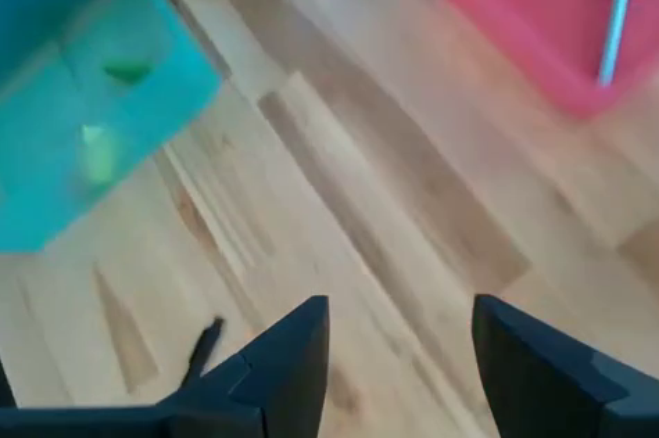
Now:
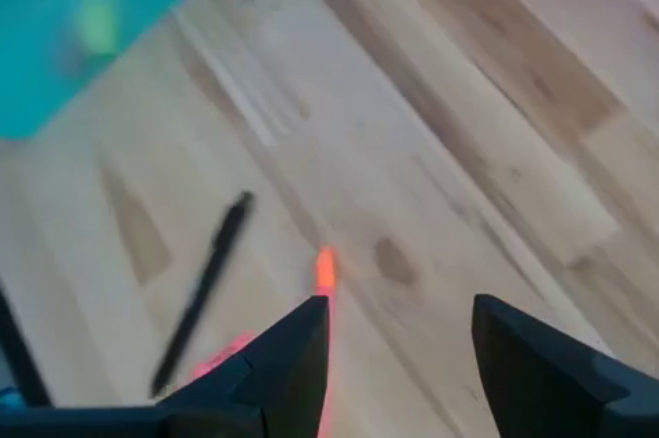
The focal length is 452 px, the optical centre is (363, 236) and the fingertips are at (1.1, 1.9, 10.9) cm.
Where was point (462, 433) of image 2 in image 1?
out of view
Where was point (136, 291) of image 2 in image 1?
[125, 394]
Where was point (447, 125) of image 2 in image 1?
[388, 272]
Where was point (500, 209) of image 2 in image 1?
[427, 349]
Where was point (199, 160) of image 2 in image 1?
[181, 283]
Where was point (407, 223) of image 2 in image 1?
[351, 356]
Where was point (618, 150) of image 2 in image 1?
[526, 303]
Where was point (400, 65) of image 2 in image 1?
[351, 215]
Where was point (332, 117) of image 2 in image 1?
[293, 256]
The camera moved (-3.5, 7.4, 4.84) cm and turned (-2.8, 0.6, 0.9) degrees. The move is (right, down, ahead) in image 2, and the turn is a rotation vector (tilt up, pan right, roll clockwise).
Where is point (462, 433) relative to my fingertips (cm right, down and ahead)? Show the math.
In image 1: out of view, so can't triangulate
Depth ≈ 23.8 cm
Right of the camera = (x − centre x) × depth / focal length = (462 − 363) × 23.8 / 452 = 5.2 cm
Down from the camera = (y − centre y) × depth / focal length = (433 − 236) × 23.8 / 452 = 10.4 cm
From the fingertips = (right, down, depth) − fingertips = (5.2, 10.4, 23.8) − (1.1, 1.9, 10.9) = (4.1, 8.5, 12.9) cm
Between the fingers? no
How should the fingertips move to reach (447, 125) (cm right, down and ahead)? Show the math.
In image 1: (388, 272)
Lens distortion: small
Corrected for the turn = (388, 272) rotated by (2.8, -0.6, -0.9) degrees = (384, 249)
Parallax in y = 249 − 125 = 124 px
Pixels from centre = 249 − 236 = 13 px
Depth = (focal length × move down − pixels from centre × move ahead) / parallax = (452 × 7.4 − 13 × 4.84) / 124 = (3344.8 − 62.92) / 124 = 3281.88 / 124 = 26.5 cm
Right of the camera = (x − centre x) × depth / focal length = (447 − 363) × 26.5 / 452 = 4.9 cm
Down from the camera = (y − centre y) × depth / focal length = (125 − 236) × 26.5 / 452 = -6.5 cm
From the fingertips = (right, down, depth) − fingertips = (4.9, -6.5, 26.5) − (1.1, 1.9, 10.9) = (3.8, -8.4, 15.6) cm
Between the fingers? no
